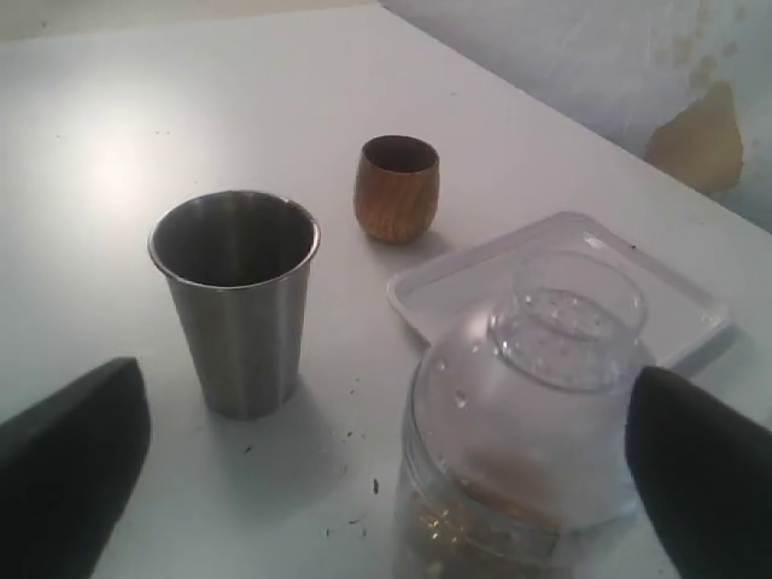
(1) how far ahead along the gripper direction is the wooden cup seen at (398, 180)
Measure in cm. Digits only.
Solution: 38.1
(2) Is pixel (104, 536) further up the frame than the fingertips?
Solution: no
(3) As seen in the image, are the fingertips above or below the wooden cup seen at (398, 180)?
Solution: below
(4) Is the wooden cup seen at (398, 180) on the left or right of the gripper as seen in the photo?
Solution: right
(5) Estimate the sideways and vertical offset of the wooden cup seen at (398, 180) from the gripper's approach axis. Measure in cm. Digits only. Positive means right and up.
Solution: 1.4, -3.3
